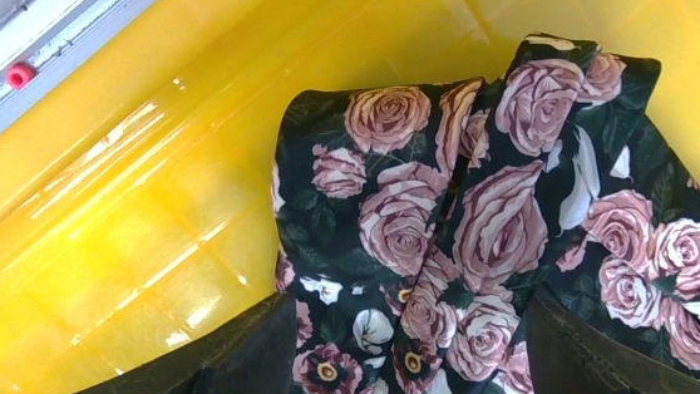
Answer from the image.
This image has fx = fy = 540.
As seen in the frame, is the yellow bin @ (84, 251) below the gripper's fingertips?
No.
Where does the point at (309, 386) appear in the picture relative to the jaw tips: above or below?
Below.
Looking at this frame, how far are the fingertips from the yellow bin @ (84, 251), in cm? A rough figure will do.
Approx. 10 cm.
